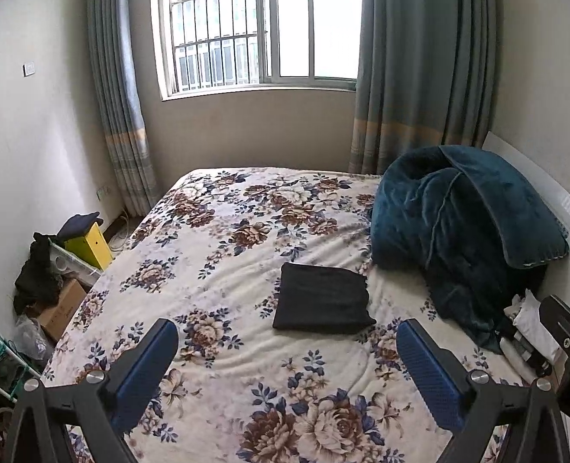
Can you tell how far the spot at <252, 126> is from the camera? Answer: 162.6cm
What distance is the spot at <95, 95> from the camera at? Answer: 139.4cm
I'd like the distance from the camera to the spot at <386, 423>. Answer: 50.0cm
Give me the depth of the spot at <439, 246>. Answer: 79.2cm
